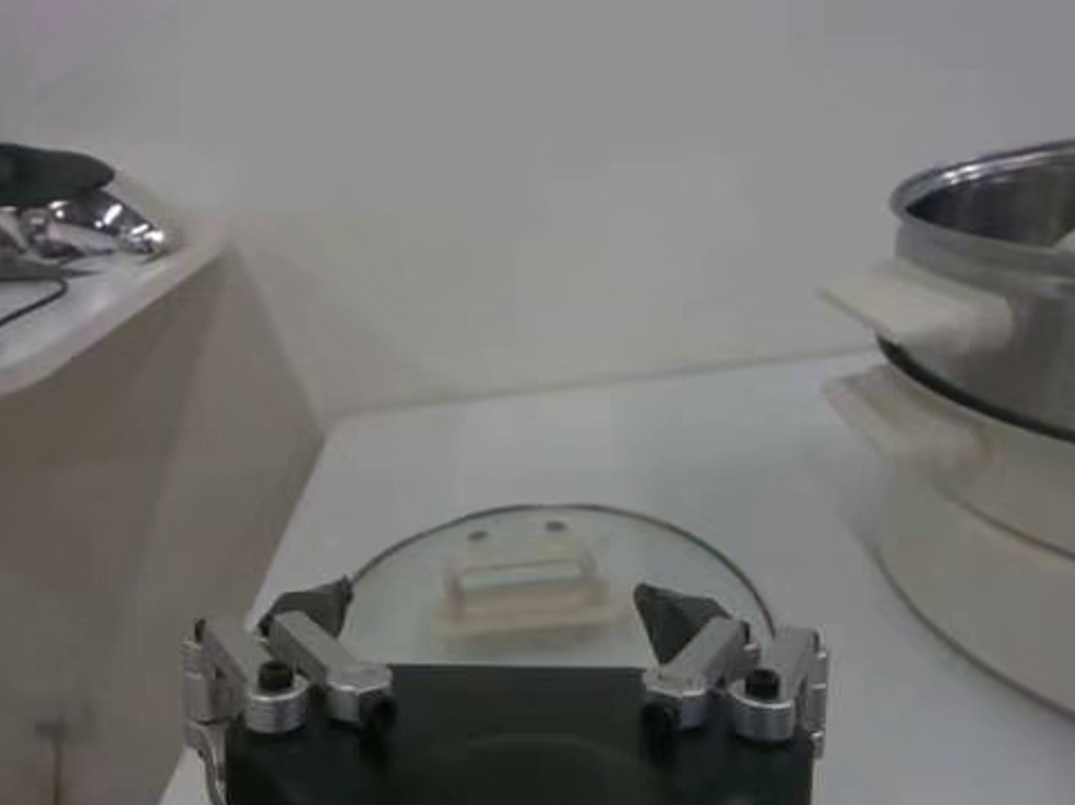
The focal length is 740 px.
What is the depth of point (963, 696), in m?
0.362
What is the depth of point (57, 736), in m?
1.042
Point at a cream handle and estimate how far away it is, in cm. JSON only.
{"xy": [923, 310], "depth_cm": 30.7}
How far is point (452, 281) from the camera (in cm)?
71.5
